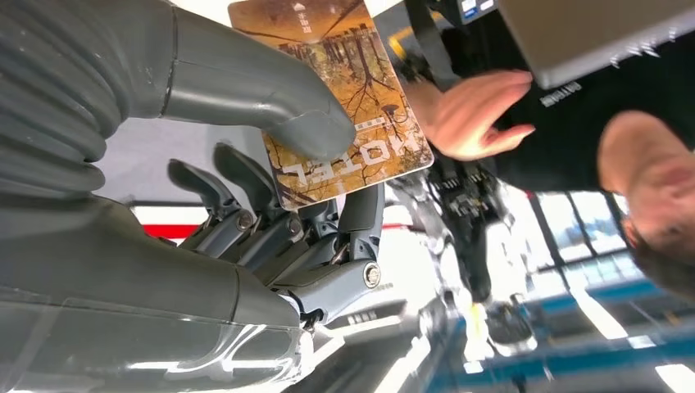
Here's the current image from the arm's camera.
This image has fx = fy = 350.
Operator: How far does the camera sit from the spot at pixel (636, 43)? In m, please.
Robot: 0.154 m
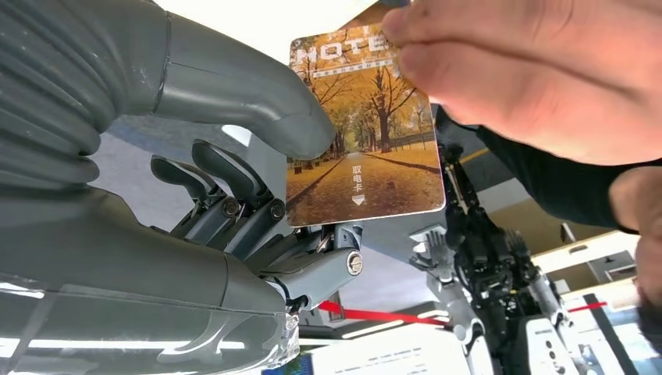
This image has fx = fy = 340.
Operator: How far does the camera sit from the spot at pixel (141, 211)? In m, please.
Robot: 2.245 m
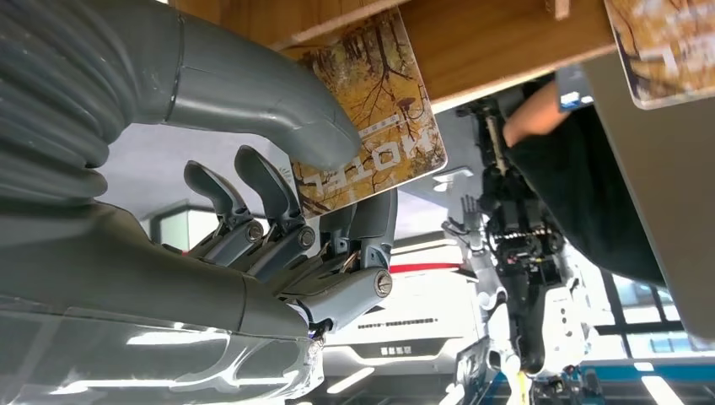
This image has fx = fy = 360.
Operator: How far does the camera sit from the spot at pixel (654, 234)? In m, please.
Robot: 0.164 m
